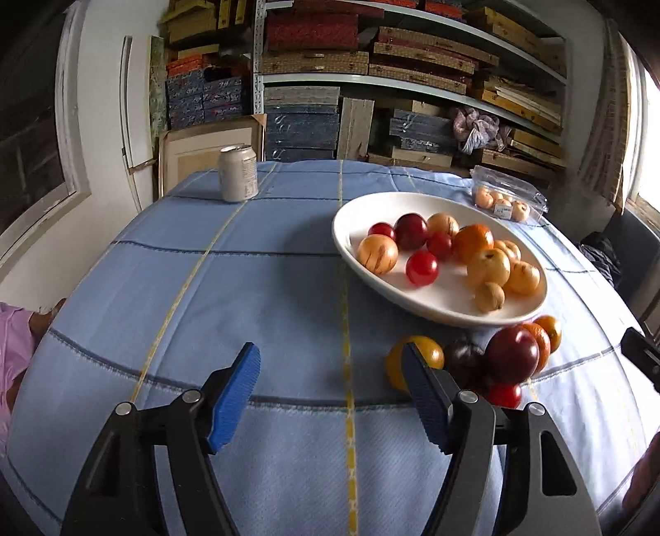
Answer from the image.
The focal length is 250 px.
<question>Estimate the extra distance from the camera to the spot at column 349, row 172 compared with the spot at column 268, row 395. Report lengths in centimeters. Digits only.</question>
<answer>37.1</answer>
<question>The spot at column 416, row 264 or the spot at column 388, row 96, farther from camera?</question>
<answer>spot at column 388, row 96</answer>
<question>what is distance of the spot at column 142, row 205 to the camera
Report lengths in centimeters. Digits only.</question>
<answer>111.4</answer>
